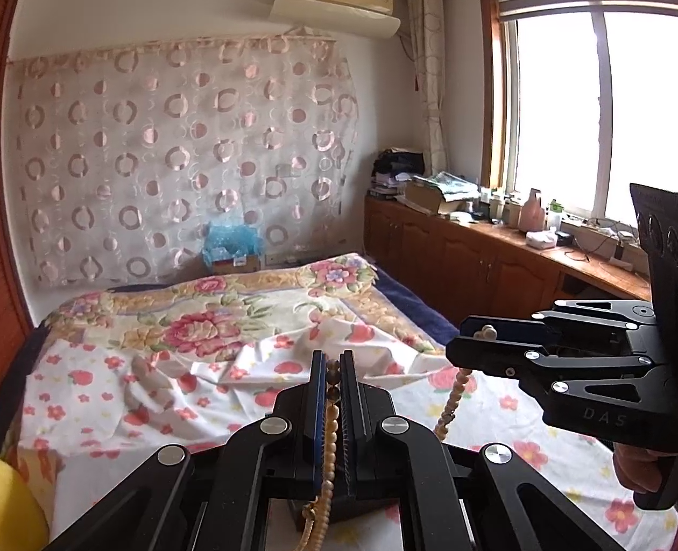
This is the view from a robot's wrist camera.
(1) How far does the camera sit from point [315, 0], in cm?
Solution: 147.9
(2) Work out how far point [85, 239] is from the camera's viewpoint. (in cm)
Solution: 157.6
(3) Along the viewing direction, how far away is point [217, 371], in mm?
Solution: 854
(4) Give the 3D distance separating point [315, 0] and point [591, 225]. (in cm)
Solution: 199.8
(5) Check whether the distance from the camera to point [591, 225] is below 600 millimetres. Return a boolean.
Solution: False
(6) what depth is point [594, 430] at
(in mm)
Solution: 90
